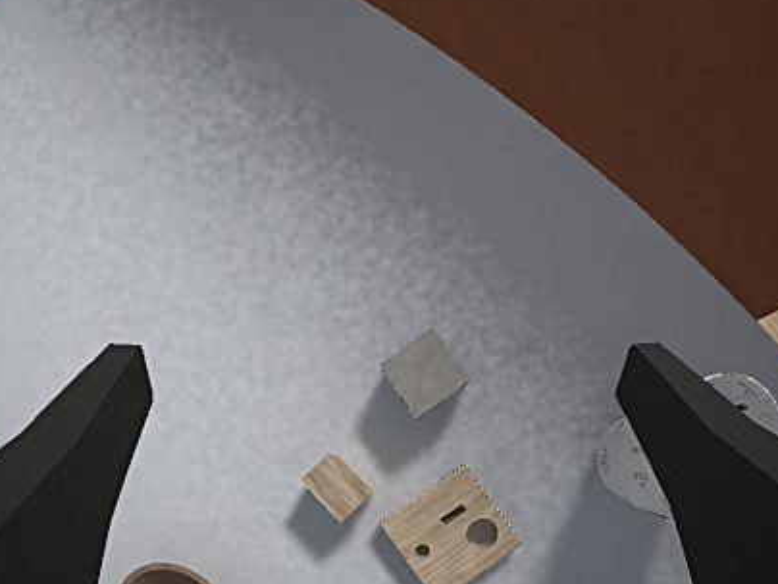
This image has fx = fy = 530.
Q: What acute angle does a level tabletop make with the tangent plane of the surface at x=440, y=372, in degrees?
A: 0
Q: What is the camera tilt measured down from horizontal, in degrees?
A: 73
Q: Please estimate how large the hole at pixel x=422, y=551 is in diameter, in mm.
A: 9
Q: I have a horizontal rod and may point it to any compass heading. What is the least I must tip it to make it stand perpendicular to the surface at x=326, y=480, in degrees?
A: 90
